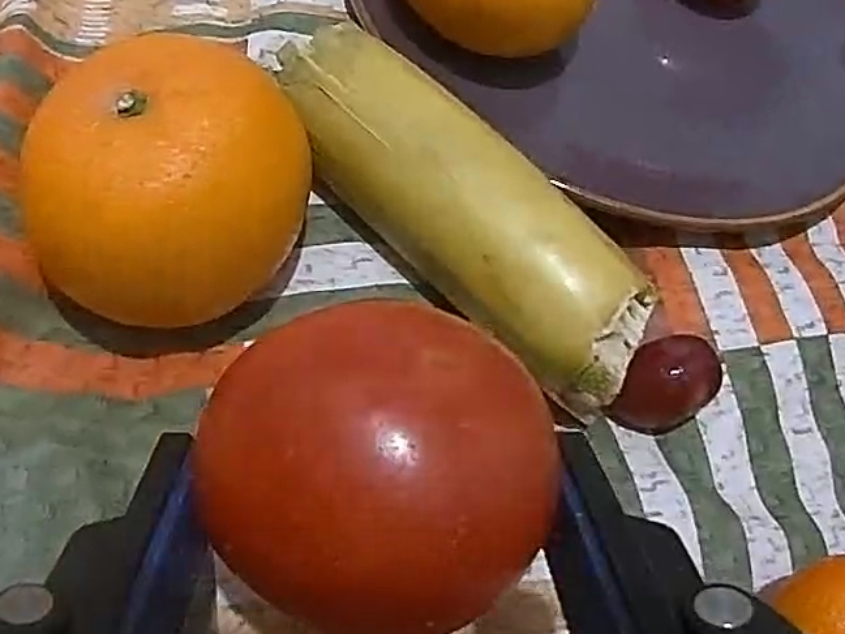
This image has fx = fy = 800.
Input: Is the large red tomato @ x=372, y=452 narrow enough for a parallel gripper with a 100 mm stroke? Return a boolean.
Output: True
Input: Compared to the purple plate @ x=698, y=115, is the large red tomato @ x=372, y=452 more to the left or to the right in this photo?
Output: Left
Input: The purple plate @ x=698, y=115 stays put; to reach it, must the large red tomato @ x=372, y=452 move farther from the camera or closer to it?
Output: Farther
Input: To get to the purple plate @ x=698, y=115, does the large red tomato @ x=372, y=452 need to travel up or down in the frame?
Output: Up
